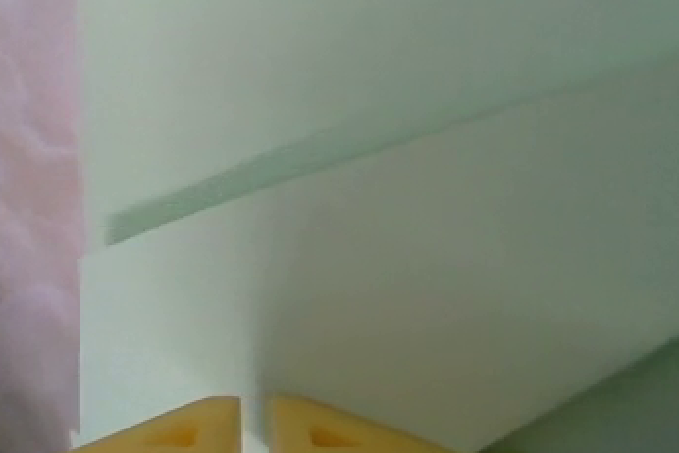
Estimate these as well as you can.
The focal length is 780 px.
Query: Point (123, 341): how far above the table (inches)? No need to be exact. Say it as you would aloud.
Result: zero inches
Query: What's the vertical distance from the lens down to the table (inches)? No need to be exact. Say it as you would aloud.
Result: two inches
